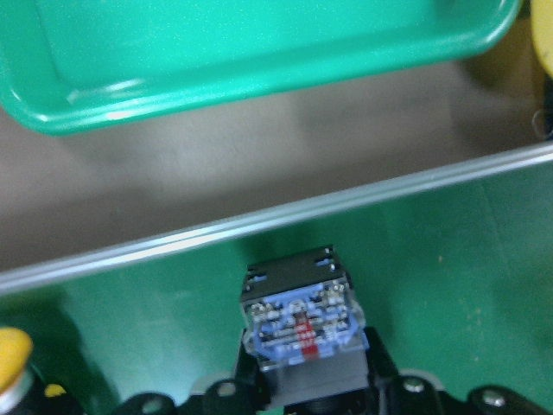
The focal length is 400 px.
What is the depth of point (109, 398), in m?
0.178
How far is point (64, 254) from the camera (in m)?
0.238
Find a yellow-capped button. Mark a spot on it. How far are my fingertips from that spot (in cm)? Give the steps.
Where the fingertips would meet: at (307, 352), depth ≈ 16.0 cm
Yellow-capped button: at (15, 345), depth ≈ 16.4 cm
Ahead = object depth − fingertip depth = 16.4 − 16.0 = 0.4 cm
Right of the fingertips ≈ -12.0 cm
Down from the fingertips ≈ -0.1 cm
Distance = √(ahead² + right² + down²) = √(0.4² + (-12.0)² + (-0.1)²) = 12.0 cm
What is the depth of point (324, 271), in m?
0.141
